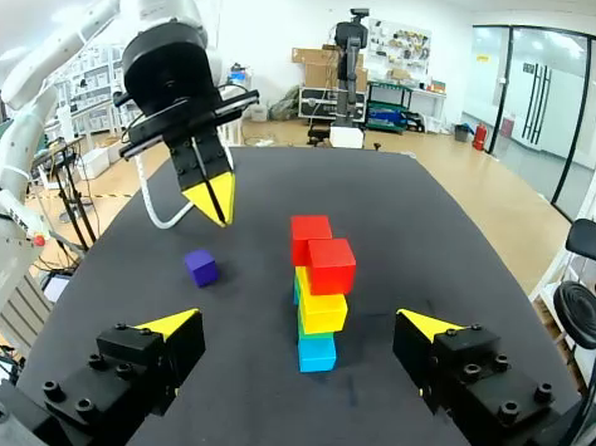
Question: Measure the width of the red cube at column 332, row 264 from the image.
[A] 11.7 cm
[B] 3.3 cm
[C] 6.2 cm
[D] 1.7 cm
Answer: [B]

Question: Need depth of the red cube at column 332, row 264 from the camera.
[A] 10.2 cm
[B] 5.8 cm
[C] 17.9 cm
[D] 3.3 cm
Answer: [C]

